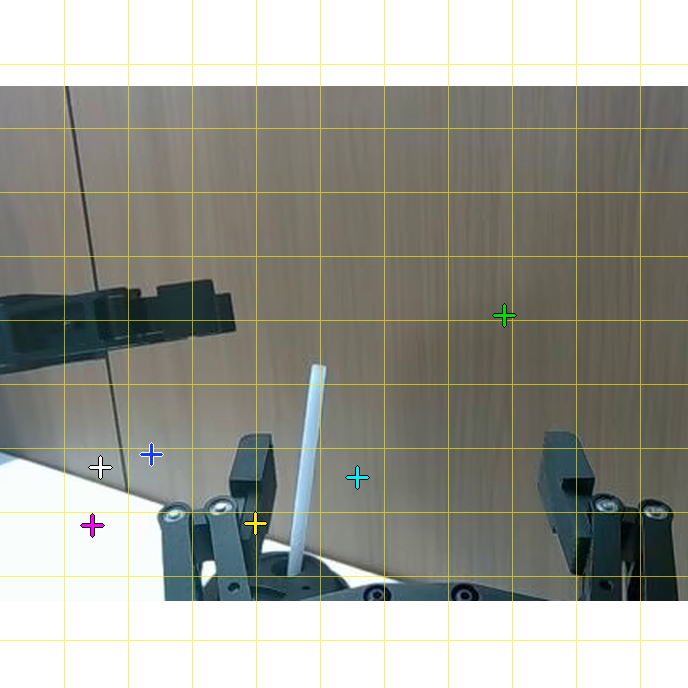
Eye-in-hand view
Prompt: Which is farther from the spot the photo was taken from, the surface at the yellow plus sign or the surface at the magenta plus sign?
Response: The surface at the magenta plus sign

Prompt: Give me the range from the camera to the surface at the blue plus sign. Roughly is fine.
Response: 67 centimetres

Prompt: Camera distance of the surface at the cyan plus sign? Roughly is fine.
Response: 51 centimetres

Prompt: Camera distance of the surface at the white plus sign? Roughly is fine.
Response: 74 centimetres

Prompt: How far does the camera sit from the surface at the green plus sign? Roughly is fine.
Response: 41 centimetres

